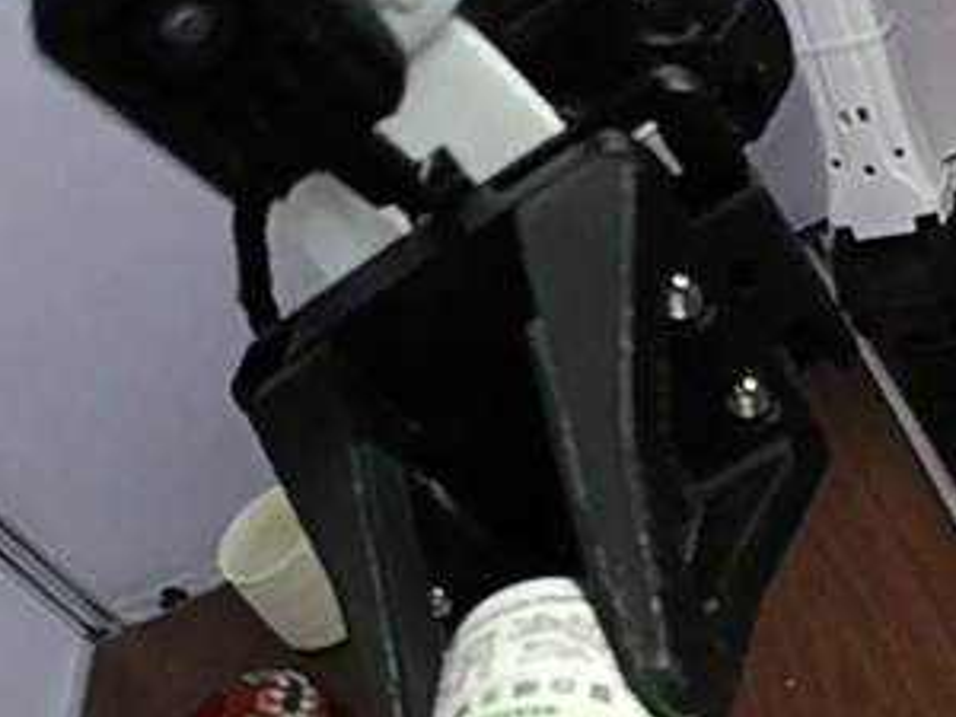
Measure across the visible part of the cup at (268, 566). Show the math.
Physical size ≈ 11.7 cm
Endpoints: (240, 510), (312, 652)
Size in pixels = √((312 − 240)² + (652 − 510)²) = 159 px
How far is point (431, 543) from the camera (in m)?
0.163
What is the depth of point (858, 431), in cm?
65.8
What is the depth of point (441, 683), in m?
0.121
